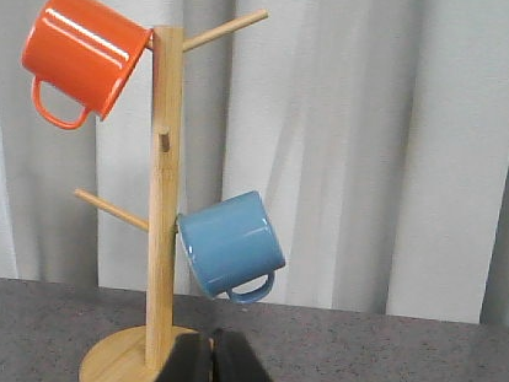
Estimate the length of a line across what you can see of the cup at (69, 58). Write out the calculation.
Real size ~ 7.2 cm
Edges: (28, 35), (122, 88)
Apparent size = sqrt((122 - 28)**2 + (88 - 35)**2) = 108 px
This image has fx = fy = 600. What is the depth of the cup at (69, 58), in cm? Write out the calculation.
Depth = focal length * real size / apparent size = 600 * 7.2 / 108 = 40.0 cm
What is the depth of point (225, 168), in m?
0.619
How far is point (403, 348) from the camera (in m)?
0.591
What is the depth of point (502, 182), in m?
0.573
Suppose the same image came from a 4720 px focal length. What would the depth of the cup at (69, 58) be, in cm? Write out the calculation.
Depth = focal length * real size / apparent size = 4720 * 7.2 / 108 = 314.7 cm
